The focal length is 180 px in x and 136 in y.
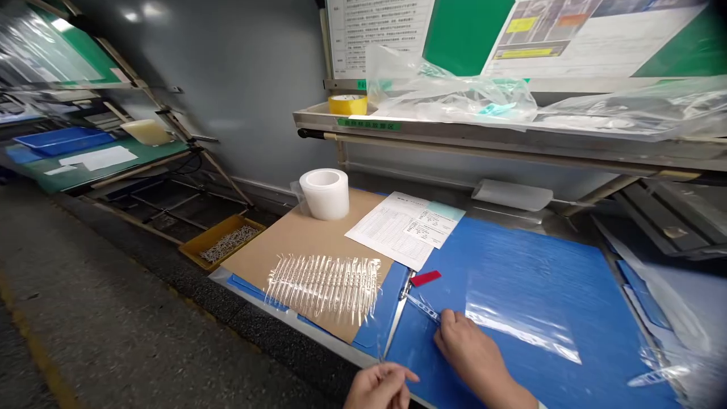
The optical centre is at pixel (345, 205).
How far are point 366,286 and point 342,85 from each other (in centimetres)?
64.4

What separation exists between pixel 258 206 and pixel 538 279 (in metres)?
1.839

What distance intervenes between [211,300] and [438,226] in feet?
5.074

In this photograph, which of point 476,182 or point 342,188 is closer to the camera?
point 342,188

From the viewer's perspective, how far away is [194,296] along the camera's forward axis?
4.028 feet

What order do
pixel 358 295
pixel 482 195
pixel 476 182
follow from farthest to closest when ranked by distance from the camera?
pixel 476 182, pixel 482 195, pixel 358 295

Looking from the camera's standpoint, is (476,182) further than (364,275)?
Yes

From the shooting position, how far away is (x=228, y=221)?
153.2cm

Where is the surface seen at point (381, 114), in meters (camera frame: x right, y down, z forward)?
(0.090, -0.305, 0.450)

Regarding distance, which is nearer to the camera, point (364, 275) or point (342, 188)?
point (364, 275)

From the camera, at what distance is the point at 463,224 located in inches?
20.39

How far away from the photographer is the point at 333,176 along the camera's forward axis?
45.1 cm

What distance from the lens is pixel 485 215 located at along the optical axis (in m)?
0.559

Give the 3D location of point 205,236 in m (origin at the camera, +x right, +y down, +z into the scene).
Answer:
(-1.122, 0.315, 1.430)

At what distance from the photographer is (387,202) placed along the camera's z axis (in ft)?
1.909

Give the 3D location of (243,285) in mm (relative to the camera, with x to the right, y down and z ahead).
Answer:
(-228, 234, 399)

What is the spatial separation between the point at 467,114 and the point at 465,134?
0.050 metres

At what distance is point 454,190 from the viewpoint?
64.3 cm

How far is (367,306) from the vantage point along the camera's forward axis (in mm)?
347

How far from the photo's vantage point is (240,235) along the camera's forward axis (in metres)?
1.570

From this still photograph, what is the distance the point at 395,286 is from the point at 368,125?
45.4cm

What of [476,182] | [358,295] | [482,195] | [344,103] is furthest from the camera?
[476,182]

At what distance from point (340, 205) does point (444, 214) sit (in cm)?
32.0
